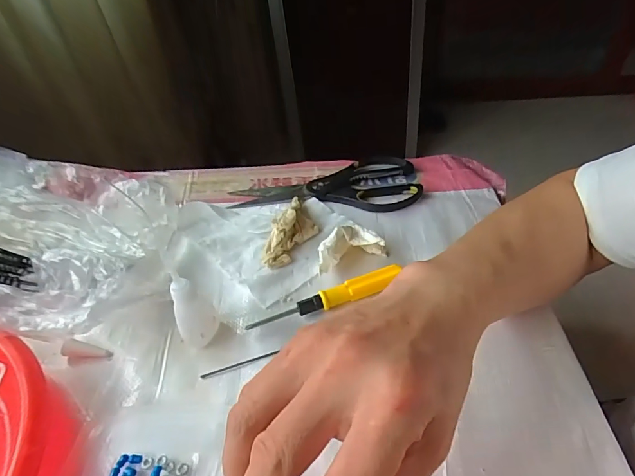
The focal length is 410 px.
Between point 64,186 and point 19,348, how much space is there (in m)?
0.235

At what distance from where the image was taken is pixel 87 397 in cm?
33.1

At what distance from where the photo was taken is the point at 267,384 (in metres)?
0.177

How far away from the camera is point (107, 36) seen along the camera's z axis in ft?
3.599

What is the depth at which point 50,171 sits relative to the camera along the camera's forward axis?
1.646 ft

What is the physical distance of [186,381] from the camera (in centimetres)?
32.9

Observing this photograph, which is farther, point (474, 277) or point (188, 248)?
point (188, 248)

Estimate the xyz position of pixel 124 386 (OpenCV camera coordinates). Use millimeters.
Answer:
(-148, 115, 335)

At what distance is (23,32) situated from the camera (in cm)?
93.2

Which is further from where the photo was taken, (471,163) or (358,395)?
(471,163)

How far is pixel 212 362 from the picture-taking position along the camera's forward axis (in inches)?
13.33

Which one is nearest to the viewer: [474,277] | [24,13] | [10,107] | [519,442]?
[474,277]

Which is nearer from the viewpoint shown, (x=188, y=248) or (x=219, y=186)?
(x=188, y=248)

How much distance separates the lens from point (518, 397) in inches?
11.07

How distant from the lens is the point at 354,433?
5.90 inches

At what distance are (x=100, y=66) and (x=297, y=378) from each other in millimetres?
1227

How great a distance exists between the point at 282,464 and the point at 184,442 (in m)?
0.161

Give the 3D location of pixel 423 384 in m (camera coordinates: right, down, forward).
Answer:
(0.041, 0.057, 0.155)

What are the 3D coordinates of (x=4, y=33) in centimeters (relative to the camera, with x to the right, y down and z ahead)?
(-65.1, -42.9, 93.1)

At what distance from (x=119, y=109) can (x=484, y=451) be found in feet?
4.187

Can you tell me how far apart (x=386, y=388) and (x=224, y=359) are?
218 millimetres

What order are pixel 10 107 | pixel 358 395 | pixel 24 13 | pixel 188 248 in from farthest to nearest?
pixel 10 107 → pixel 24 13 → pixel 188 248 → pixel 358 395

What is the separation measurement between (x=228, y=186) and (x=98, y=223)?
15.2cm
